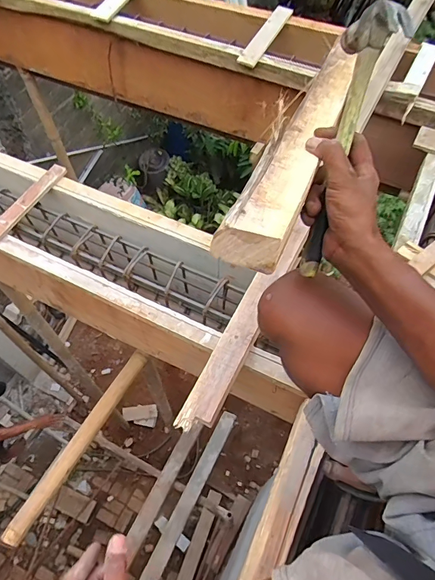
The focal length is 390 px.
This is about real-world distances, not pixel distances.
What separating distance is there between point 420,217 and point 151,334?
76.5cm

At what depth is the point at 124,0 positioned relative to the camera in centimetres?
154.3

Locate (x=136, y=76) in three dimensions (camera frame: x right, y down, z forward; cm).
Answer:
(-32.8, -86.4, 160.7)

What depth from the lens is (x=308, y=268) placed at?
1.505 feet

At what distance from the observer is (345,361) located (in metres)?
0.485

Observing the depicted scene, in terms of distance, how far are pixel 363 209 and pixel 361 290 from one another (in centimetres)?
8.7

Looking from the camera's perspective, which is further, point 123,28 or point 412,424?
point 123,28

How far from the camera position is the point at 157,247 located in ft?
3.455

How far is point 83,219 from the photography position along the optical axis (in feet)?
3.696

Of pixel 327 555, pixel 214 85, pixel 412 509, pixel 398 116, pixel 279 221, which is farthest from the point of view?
pixel 214 85

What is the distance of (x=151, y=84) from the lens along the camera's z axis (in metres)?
1.618

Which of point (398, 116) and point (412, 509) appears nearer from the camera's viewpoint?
point (412, 509)

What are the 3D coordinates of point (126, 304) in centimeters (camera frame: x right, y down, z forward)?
(-20.8, 3.3, 88.5)

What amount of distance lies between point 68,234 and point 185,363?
0.527 metres

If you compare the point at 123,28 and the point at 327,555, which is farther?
the point at 123,28

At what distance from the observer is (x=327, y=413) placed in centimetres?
47.6

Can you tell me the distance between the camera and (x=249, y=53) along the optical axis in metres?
1.360

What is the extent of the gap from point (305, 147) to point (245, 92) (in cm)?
118.3

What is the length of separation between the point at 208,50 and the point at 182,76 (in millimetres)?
179

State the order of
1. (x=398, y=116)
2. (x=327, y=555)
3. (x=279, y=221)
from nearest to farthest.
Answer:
(x=279, y=221) < (x=327, y=555) < (x=398, y=116)

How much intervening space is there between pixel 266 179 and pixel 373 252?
13.9 centimetres

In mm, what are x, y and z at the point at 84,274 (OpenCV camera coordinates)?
(-315, -36, 927)

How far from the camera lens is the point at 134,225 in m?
1.030
